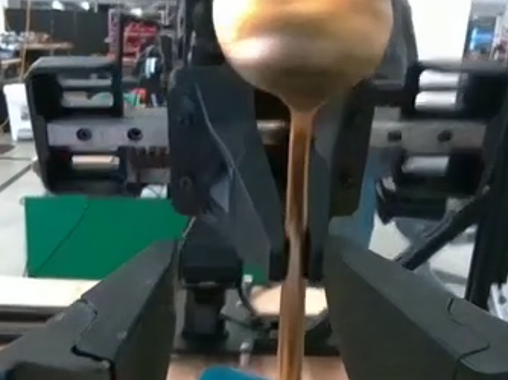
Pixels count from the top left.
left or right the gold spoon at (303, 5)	right
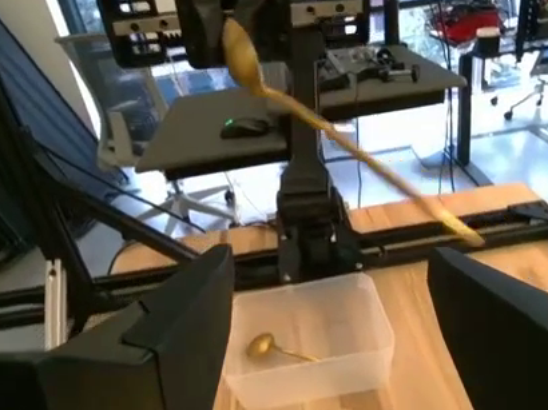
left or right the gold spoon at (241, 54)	left
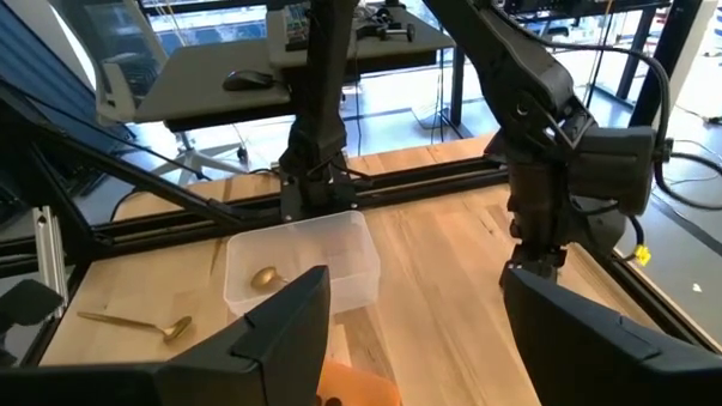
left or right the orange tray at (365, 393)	left
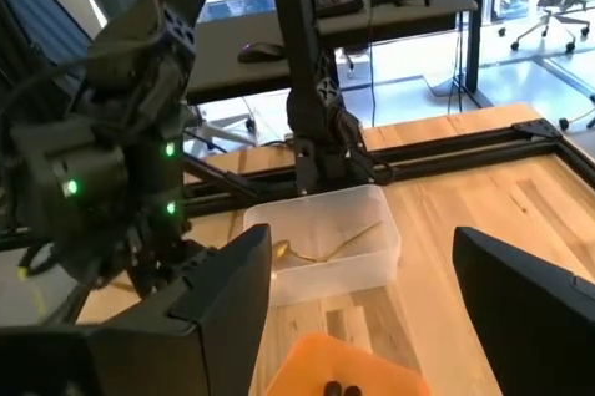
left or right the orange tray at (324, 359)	left
